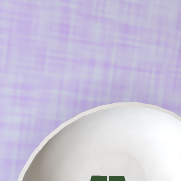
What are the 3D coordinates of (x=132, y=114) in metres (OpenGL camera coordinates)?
(0.037, -0.020, -0.206)

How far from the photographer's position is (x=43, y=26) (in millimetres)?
212

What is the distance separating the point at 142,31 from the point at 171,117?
0.283 ft

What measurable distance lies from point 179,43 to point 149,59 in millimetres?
35

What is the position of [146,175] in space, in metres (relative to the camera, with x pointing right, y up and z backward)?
(0.055, -0.083, -0.235)

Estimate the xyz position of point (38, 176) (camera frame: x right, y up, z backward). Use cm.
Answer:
(-4.3, -7.1, -20.1)

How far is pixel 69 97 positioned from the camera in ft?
0.724

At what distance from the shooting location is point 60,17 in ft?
0.702

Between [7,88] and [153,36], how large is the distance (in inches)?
5.61

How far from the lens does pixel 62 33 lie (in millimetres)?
215

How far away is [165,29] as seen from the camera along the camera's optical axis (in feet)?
0.755

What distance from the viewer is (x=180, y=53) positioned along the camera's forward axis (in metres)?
0.235

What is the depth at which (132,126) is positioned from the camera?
8.64 inches

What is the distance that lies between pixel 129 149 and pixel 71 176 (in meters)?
0.060

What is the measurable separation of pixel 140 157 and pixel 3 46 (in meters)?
0.162

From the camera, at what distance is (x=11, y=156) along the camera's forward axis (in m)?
0.217

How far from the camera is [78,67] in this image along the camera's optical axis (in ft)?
0.722
